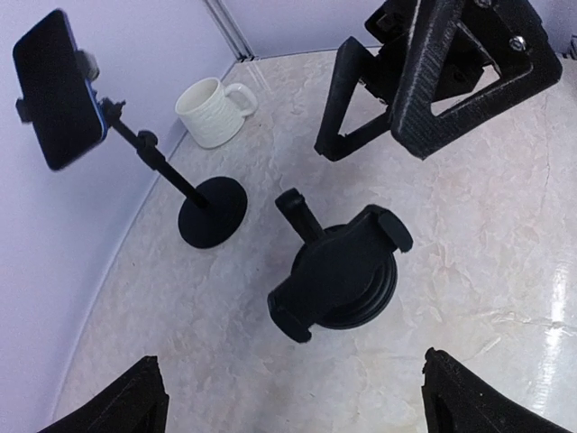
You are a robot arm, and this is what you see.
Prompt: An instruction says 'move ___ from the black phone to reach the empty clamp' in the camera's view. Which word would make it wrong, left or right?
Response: Left

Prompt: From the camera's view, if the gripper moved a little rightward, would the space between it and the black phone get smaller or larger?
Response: Larger

